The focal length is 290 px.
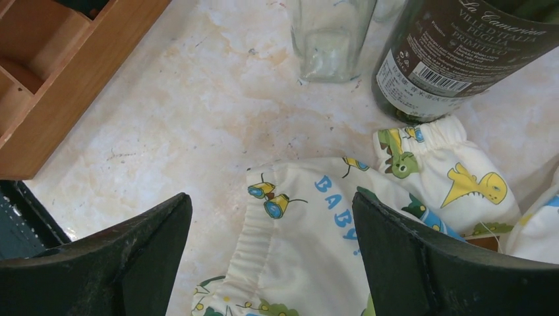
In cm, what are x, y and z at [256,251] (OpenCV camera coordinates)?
(-1.8, 7.0, 21.7)

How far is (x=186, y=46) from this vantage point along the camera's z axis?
0.294 metres

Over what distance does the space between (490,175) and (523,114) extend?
0.246 ft

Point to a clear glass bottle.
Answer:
(326, 33)

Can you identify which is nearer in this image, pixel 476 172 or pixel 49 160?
pixel 476 172

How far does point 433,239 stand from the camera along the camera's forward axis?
0.284ft

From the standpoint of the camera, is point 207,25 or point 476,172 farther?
point 207,25

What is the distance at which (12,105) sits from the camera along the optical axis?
30.6 centimetres

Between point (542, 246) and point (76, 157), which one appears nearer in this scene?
point (542, 246)

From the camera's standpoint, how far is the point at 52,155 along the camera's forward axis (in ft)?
0.979

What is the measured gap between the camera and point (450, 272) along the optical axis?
0.218ft

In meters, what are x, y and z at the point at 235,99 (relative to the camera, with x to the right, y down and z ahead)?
(-0.043, -0.059, 0.281)

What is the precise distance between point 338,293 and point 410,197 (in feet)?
0.296

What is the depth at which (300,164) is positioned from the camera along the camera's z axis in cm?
23.4

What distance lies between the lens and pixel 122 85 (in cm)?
29.8

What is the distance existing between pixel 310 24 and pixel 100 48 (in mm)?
203

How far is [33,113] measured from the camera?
25.5 cm

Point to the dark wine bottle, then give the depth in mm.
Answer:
(461, 52), 131 mm

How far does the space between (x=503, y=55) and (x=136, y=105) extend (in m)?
0.300
